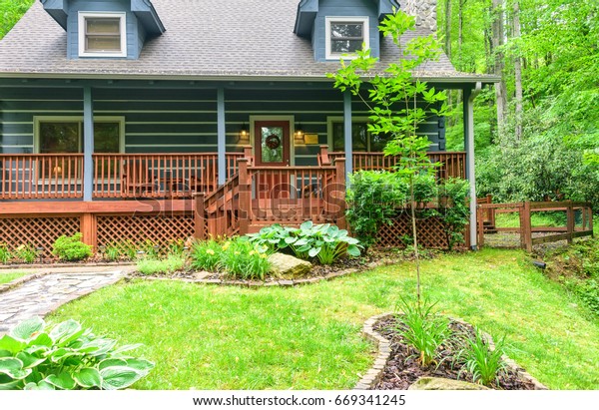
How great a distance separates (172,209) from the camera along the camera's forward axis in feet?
28.0

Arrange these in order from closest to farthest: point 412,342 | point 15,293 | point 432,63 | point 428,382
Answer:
1. point 428,382
2. point 412,342
3. point 15,293
4. point 432,63

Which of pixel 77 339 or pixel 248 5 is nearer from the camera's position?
pixel 77 339

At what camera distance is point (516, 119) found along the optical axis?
14781mm

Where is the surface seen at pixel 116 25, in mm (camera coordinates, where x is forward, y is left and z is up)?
(9914, 4511, 4425)

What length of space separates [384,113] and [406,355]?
7.12ft

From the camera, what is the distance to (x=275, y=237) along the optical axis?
21.7ft

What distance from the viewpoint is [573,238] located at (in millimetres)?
9789

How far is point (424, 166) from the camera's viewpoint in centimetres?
376

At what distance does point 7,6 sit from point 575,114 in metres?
20.5

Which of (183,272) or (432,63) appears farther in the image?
(432,63)

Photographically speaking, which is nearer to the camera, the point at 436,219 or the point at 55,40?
the point at 436,219

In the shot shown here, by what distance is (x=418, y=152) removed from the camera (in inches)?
150

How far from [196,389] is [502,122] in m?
16.4

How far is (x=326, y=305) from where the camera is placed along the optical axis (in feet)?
15.4

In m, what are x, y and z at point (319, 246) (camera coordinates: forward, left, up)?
(6.46, -0.33, -0.67)

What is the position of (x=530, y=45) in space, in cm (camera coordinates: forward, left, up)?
(1237, -710, 491)

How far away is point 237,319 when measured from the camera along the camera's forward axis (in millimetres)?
4098

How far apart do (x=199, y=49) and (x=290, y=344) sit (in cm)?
903

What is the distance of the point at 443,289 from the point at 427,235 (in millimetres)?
2932

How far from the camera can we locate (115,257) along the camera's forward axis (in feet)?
26.5

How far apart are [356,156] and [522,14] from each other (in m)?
10.0

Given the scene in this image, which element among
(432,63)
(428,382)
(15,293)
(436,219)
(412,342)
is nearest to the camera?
(428,382)
